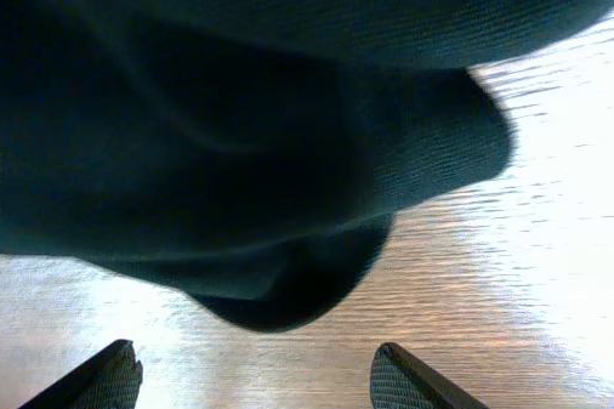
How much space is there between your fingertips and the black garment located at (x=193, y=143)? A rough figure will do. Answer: 0.06 m.
